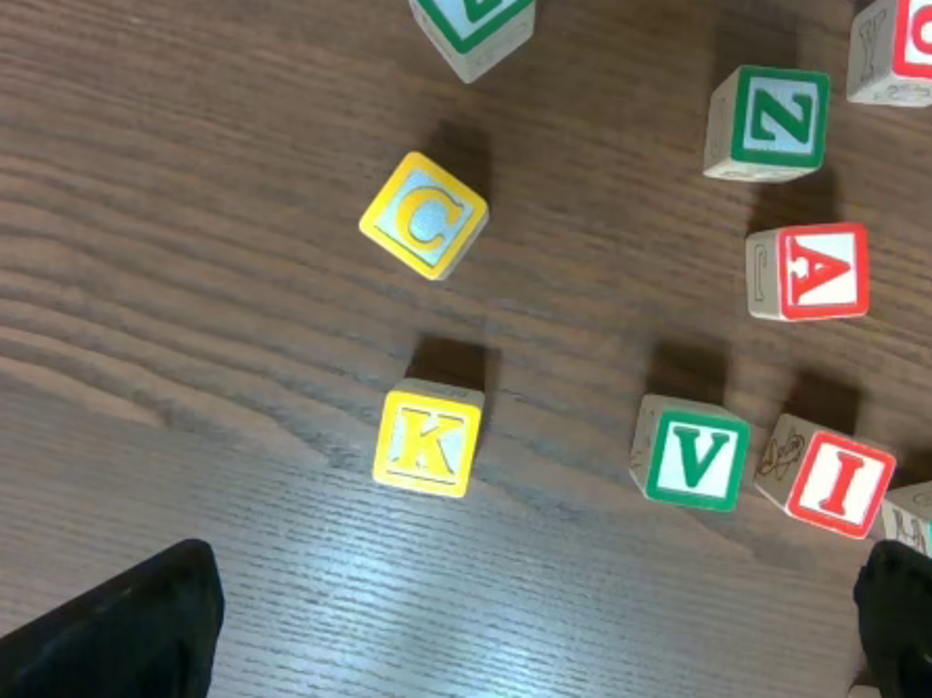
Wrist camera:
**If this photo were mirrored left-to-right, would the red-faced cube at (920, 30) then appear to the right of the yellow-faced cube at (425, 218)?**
no

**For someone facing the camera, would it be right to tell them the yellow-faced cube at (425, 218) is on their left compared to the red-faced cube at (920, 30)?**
no

